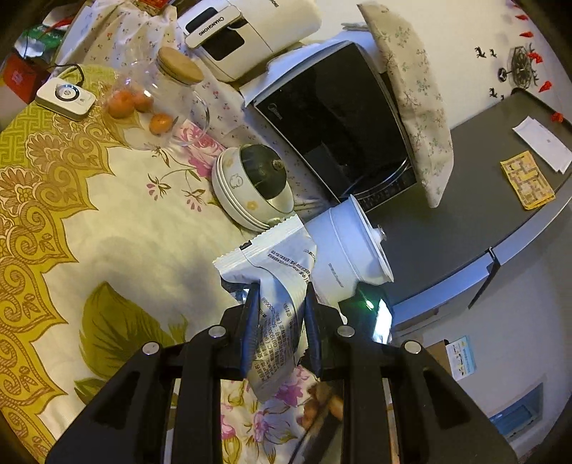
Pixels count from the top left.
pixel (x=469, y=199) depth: 548 mm.
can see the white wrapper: 1.
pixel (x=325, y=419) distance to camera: 143 mm.
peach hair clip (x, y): Not in this picture.
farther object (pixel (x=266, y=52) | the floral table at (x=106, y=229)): Pixel (x=266, y=52).
